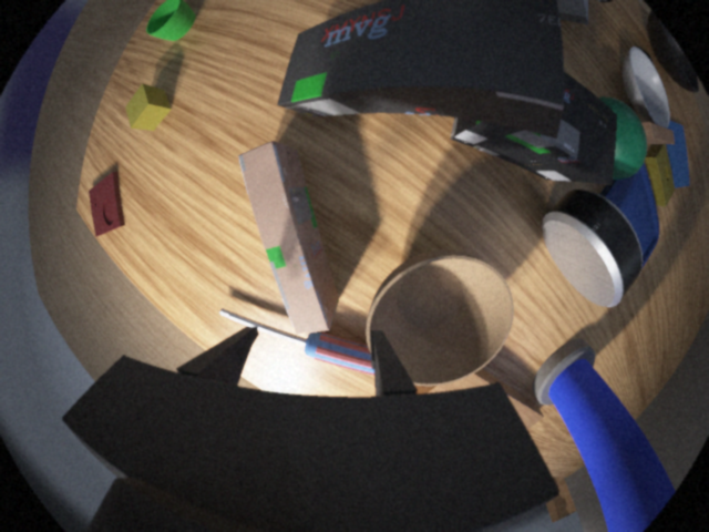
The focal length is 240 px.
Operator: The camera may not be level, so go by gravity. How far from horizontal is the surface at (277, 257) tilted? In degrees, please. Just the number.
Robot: 0
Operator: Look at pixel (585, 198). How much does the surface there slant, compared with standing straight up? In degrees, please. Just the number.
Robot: 11
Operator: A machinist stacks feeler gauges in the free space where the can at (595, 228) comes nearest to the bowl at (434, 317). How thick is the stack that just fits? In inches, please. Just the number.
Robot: 2.2
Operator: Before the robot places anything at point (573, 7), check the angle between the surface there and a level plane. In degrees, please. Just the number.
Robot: 90
